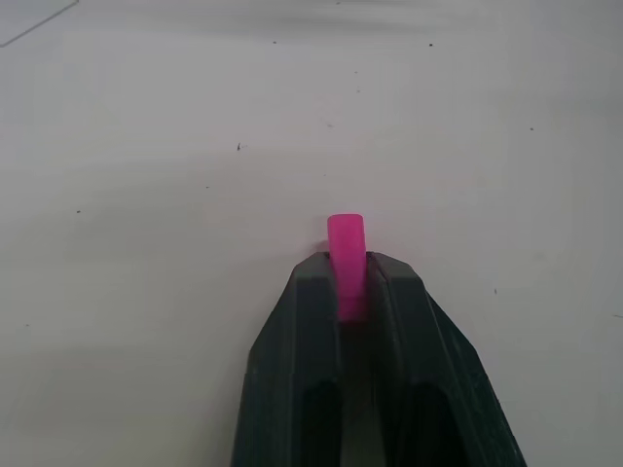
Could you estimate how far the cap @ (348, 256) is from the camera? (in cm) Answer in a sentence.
The distance from the camera to the cap @ (348, 256) is 9.1 cm.
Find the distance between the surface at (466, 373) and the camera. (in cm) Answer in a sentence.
The z-distance from the camera to the surface at (466, 373) is 6.3 cm.
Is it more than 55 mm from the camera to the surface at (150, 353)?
yes
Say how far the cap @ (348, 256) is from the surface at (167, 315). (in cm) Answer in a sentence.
The vector from the cap @ (348, 256) to the surface at (167, 315) has a length of 4.6 cm.
